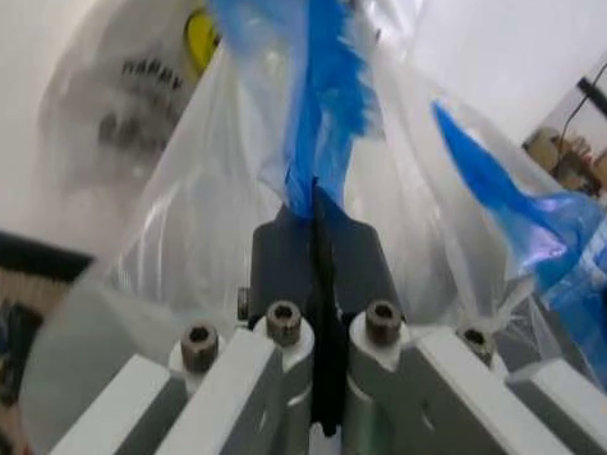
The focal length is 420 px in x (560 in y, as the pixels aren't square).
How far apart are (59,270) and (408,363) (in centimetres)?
61.7

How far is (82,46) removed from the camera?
0.347 metres

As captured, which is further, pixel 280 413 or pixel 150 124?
pixel 150 124

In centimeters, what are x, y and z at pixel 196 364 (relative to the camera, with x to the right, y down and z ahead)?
(-2.2, 2.1, 8.6)

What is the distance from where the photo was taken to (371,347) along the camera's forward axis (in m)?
0.090

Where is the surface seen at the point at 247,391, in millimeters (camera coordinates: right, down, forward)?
(-10, 21, 72)

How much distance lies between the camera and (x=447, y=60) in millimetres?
558

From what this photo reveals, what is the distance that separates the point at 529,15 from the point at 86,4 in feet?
1.743

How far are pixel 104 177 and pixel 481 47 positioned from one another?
0.495 m

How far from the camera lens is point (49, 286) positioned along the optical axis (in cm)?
57.2

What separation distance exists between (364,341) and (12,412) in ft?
1.795

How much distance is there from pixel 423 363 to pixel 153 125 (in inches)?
17.35

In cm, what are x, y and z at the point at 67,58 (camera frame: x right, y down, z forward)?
(-21.5, -11.5, 36.0)

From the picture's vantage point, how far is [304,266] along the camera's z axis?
0.361 feet

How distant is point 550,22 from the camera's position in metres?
0.569

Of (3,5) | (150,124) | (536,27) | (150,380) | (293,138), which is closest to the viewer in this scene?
(150,380)

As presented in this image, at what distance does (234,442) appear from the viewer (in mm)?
67

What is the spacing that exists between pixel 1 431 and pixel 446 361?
55.8 centimetres

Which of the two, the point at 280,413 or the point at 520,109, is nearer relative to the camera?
the point at 280,413

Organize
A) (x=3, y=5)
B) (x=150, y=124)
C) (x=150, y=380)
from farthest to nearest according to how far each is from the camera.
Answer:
(x=150, y=124) > (x=3, y=5) > (x=150, y=380)

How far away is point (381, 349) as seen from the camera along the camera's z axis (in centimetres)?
9.0

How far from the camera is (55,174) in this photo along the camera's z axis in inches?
16.97

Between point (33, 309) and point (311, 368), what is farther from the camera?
point (33, 309)
